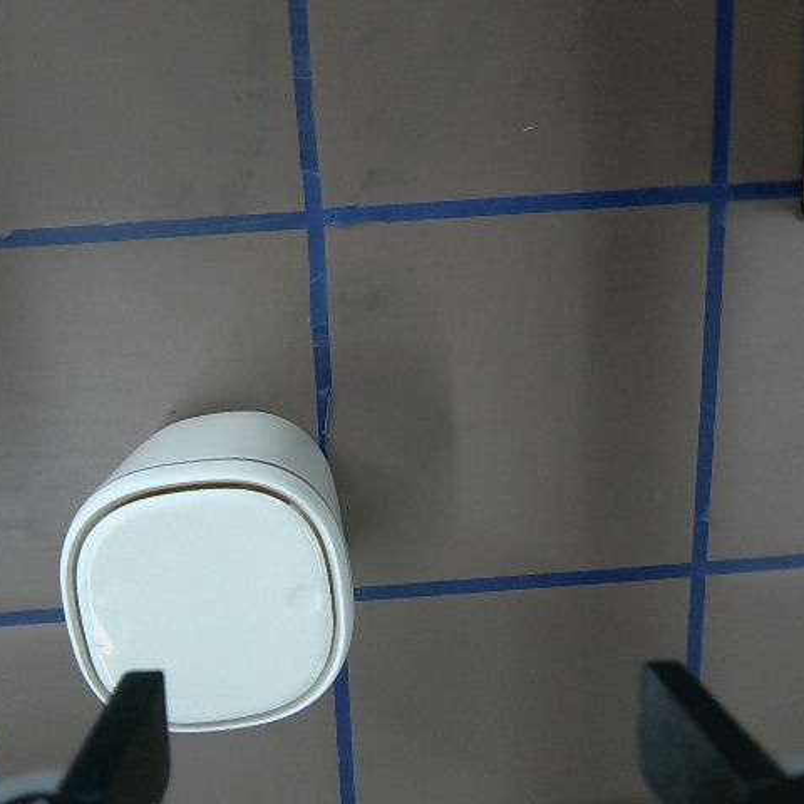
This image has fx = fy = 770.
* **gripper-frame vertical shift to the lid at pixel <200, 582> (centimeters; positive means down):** 4
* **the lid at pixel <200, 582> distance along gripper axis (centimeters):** 18
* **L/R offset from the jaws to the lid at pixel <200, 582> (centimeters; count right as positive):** -7
